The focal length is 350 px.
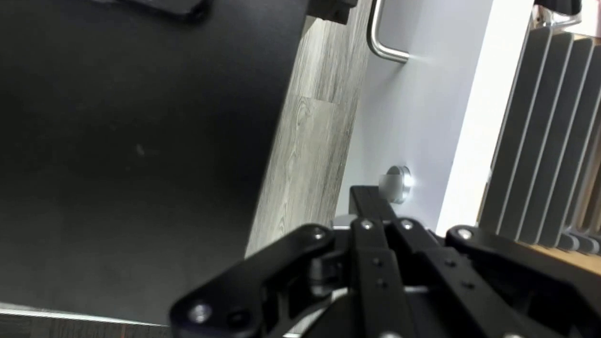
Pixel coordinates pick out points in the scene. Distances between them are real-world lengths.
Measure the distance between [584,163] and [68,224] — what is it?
13.61 inches

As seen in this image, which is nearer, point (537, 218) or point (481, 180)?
point (481, 180)

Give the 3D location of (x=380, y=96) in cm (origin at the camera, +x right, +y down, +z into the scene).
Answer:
(6.3, -5.8, 27.9)

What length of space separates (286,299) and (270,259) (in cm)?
1.4

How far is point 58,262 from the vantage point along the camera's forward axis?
0.173m

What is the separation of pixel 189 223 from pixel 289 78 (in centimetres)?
8.9

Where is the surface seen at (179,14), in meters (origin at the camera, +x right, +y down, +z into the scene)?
(-0.055, -0.069, 0.159)

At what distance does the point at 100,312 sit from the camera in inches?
7.11

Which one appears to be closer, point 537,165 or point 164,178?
point 164,178

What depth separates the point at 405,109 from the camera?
0.749 feet

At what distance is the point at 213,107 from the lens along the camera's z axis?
0.562 feet

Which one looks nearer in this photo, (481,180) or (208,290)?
(208,290)

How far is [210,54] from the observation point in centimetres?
16.7

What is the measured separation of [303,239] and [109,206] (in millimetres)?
109

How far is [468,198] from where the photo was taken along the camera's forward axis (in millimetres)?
172

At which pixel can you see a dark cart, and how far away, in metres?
[135,155], 0.169 metres

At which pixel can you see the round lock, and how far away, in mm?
[398,184], 208 mm

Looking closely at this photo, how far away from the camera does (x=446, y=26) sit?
0.197 metres

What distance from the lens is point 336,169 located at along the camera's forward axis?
1020 mm
